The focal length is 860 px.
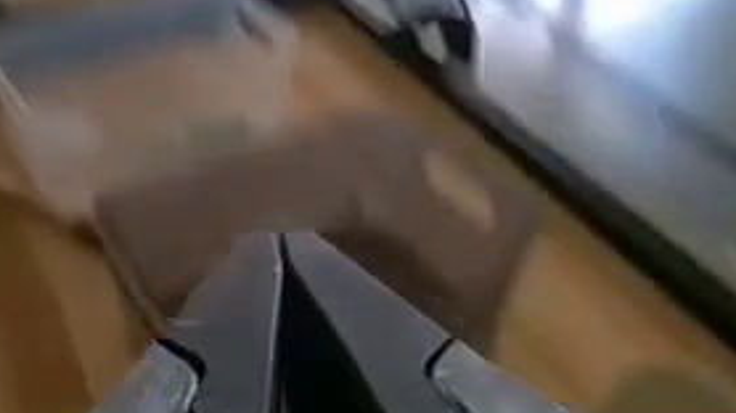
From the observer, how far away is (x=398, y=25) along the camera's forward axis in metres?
0.729

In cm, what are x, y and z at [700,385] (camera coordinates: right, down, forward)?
(12.6, 6.8, 37.4)

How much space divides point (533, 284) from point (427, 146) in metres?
0.102

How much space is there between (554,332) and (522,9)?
2595mm

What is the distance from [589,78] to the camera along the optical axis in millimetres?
2615

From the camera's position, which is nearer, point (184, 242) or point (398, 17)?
point (184, 242)

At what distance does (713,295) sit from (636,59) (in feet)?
7.651

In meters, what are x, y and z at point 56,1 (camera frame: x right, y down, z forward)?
(-0.302, -0.199, 0.788)

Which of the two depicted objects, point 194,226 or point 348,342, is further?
point 194,226

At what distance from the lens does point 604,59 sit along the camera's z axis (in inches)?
106.91

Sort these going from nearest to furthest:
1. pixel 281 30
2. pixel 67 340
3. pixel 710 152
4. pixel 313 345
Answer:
pixel 313 345
pixel 67 340
pixel 281 30
pixel 710 152

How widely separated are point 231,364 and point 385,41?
682 mm

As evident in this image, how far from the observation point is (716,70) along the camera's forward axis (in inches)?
106.23

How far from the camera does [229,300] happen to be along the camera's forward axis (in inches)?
3.30

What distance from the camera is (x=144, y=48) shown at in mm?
684

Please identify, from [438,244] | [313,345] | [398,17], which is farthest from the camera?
[398,17]

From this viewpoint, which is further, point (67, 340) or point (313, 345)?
point (67, 340)

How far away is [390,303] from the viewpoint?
0.087 m

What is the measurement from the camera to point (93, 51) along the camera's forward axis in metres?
0.658

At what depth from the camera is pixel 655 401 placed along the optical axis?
1.234 feet

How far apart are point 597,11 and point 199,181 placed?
8.903ft

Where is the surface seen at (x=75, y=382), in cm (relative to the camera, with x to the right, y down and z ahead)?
(-15.2, 9.2, 43.8)

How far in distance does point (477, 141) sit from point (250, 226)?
0.210 metres
